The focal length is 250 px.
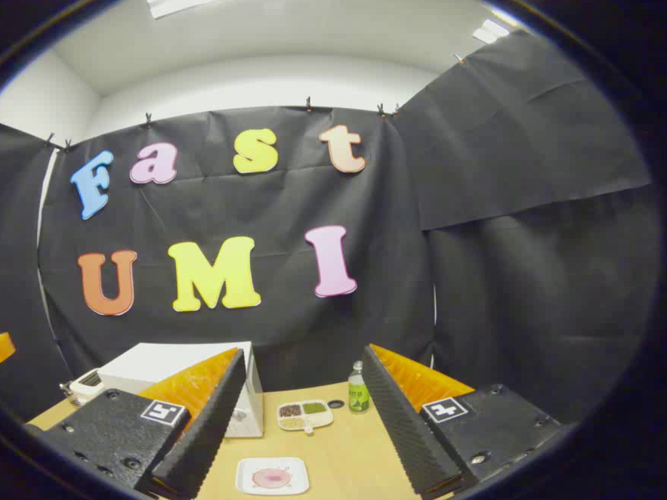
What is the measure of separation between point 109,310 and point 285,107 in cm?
139.0

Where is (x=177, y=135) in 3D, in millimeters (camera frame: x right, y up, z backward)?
(-707, 633, -852)

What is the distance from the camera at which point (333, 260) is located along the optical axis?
0.990m

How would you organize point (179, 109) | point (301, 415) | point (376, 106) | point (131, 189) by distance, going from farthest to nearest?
point (376, 106)
point (179, 109)
point (131, 189)
point (301, 415)

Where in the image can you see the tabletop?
[338,455]

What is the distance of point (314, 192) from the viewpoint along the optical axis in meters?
1.002

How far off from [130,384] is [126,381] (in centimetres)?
1.4

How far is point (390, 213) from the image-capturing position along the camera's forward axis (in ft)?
3.557

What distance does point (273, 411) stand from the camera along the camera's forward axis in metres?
0.613

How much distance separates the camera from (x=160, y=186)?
821 mm

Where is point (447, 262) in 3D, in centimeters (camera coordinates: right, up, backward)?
(49.8, -5.7, -97.2)

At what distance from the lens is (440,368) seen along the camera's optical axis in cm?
98.8

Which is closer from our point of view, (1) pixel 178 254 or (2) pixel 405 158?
(1) pixel 178 254

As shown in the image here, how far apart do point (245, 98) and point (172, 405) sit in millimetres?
1501

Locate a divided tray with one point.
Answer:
(304, 415)

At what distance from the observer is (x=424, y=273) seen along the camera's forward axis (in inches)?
42.55

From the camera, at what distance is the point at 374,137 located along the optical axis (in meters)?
1.117

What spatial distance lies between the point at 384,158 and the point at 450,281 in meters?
0.718

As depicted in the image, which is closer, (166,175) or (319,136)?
(166,175)
